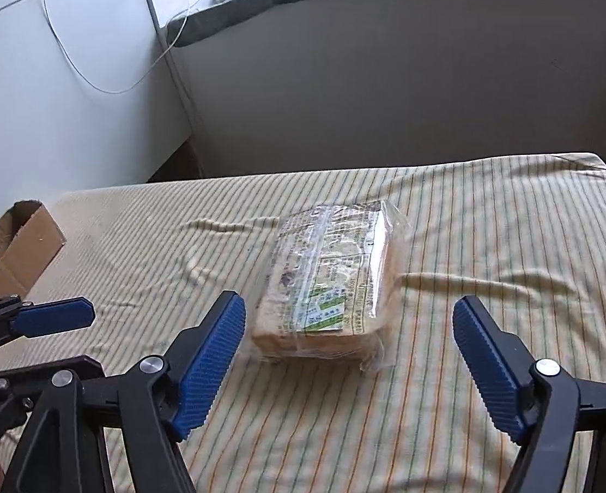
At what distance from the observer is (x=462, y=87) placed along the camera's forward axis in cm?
56.2

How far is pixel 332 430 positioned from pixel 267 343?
61mm

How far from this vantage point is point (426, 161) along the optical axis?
2.324 ft

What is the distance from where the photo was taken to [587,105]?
0.479 m

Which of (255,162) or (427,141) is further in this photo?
(255,162)

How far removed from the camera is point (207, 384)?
0.280 ft

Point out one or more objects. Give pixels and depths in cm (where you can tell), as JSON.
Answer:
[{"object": "open brown cardboard box", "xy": [12, 247]}, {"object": "green printed label", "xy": [327, 312], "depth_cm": 18.2}]

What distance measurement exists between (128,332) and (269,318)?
0.475 feet

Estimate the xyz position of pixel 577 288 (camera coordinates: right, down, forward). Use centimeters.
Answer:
(17.7, 3.4, 16.6)

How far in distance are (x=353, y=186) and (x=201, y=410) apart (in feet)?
0.850

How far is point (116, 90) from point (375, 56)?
0.568m

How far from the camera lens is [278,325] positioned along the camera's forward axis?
0.608 feet

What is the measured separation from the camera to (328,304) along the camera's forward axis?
18.4 cm

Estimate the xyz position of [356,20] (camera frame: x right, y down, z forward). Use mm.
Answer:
(91, -432, 534)

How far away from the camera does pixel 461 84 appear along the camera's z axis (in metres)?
0.558

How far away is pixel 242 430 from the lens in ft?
0.572

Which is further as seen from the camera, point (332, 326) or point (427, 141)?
point (427, 141)

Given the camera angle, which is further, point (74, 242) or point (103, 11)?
point (103, 11)
